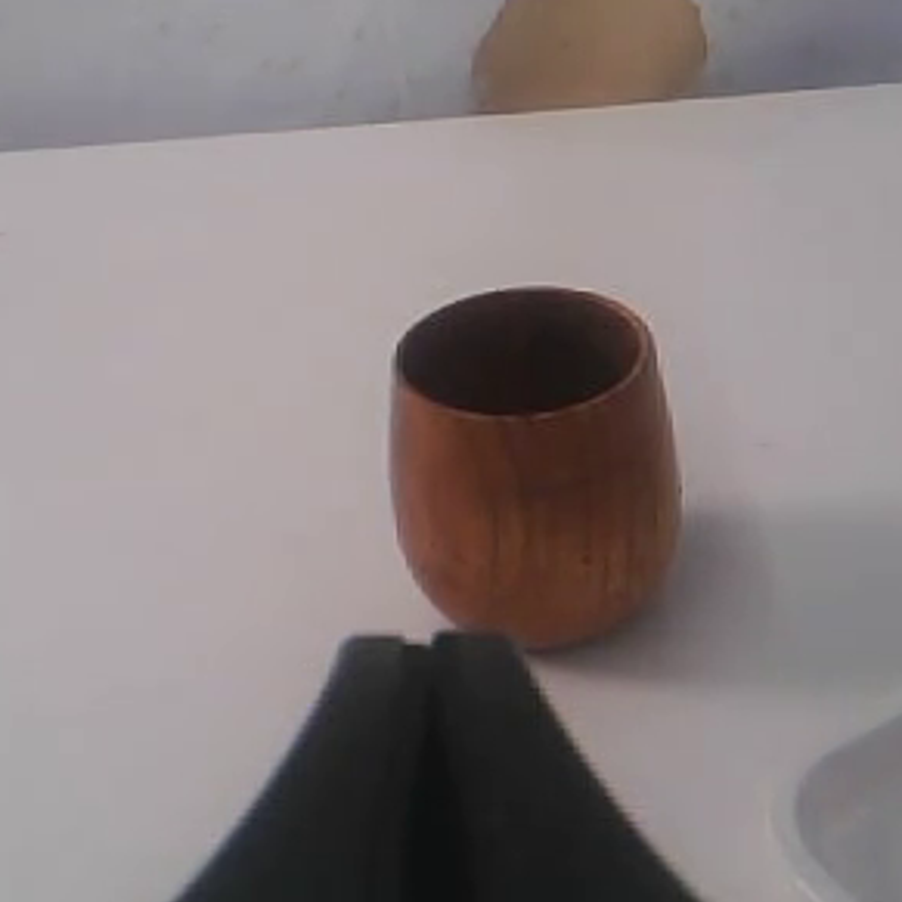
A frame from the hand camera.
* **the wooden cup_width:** 72mm
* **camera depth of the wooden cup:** 357mm
